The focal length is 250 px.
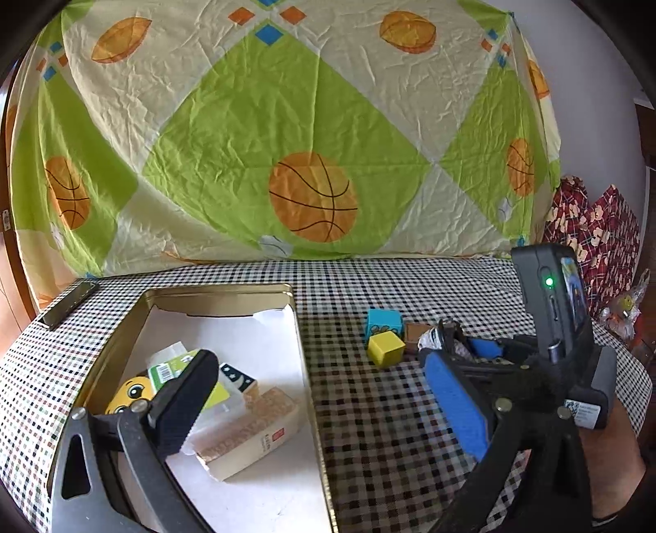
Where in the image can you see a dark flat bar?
[69, 303]

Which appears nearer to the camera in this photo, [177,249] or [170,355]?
[170,355]

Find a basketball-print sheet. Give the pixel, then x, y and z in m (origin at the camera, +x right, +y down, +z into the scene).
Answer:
(286, 143), at (-0.054, -0.217, 0.354)

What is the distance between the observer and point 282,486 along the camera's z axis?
12.7 centimetres

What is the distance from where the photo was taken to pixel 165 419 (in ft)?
0.21

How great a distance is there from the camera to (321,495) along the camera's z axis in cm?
12.3

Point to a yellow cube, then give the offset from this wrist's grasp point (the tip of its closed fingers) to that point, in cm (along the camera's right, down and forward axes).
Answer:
(385, 349), offset (6.5, 3.4, 11.0)

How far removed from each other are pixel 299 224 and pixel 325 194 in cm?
6.7

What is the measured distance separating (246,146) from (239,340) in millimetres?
291

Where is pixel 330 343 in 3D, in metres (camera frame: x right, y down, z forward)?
(0.011, 0.072, 0.281)

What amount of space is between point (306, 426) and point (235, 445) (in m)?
0.07

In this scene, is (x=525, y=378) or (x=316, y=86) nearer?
(x=525, y=378)

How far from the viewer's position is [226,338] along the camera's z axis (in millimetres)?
270

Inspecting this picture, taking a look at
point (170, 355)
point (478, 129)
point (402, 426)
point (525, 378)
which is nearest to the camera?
point (525, 378)

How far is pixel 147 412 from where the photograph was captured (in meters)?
0.06

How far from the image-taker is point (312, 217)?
41.7 centimetres

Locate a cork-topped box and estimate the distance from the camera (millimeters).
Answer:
(254, 430), 133 millimeters

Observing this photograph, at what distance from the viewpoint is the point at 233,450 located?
0.12 m

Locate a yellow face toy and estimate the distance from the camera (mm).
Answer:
(129, 393), 144 mm

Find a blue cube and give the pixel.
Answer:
[383,322]

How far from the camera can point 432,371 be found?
0.10m

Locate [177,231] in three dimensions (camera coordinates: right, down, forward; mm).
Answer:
(-263, -89, 401)

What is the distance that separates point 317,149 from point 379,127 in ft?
0.39
